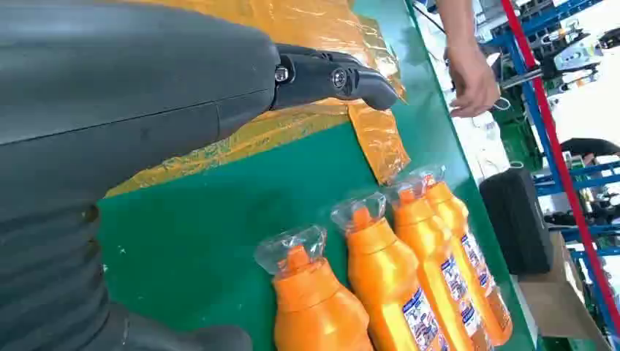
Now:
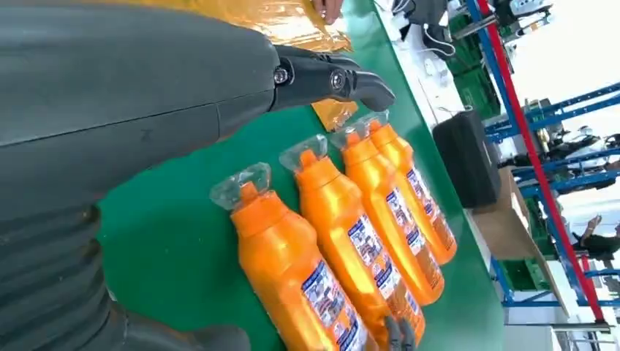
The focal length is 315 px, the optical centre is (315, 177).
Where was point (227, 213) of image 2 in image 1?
[270, 277]
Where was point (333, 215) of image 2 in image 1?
[386, 287]
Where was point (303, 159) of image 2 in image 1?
[356, 217]
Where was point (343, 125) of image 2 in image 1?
[396, 178]
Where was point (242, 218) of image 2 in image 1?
[286, 288]
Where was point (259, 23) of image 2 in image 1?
hidden
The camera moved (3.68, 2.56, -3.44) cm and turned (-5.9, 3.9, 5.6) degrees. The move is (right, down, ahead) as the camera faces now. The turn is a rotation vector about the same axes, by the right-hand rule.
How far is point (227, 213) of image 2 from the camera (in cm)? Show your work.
Match in image 1: (270, 277)
Lens distortion: small
Without the rotation = (270, 277) rotated by (5.9, -3.9, -5.6) degrees = (258, 248)
Disparity in y = 248 − 213 = 35 px
Pixels from centre = 248 − 177 = 71 px
Depth = (focal length × move down − pixels from centre × move ahead) / disparity = (315 × 2.56 − 71 × (-3.44)) / 35 = (806.4 − (-244.24)) / 35 = 1050.64 / 35 = 30.0 cm
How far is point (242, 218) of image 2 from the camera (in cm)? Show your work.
Match in image 1: (286, 288)
Lens distortion: small
Without the rotation = (286, 288) rotated by (5.9, -3.9, -5.6) degrees = (275, 257)
Disparity in y = 257 − 218 = 39 px
Pixels from centre = 257 − 177 = 80 px
Depth = (focal length × move down − pixels from centre × move ahead) / disparity = (315 × 2.56 − 80 × (-3.44)) / 39 = (806.4 − (-275.2)) / 39 = 1081.6 / 39 = 27.7 cm
